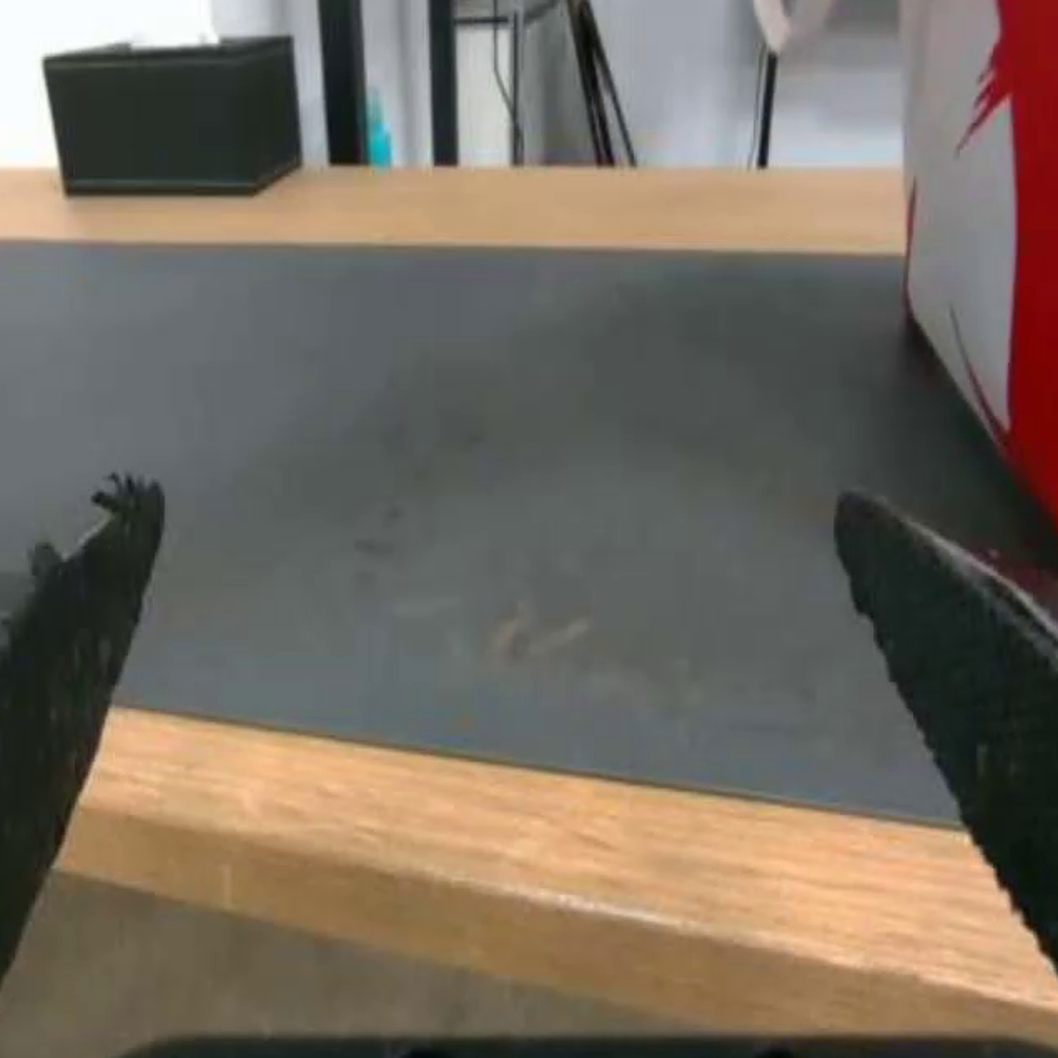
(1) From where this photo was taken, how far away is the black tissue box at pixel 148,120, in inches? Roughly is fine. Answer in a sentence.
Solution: The black tissue box at pixel 148,120 lies at roughly 29 inches from the camera.
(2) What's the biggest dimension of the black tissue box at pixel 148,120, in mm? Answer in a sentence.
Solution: End to end, the black tissue box at pixel 148,120 spans about 226 millimeters.
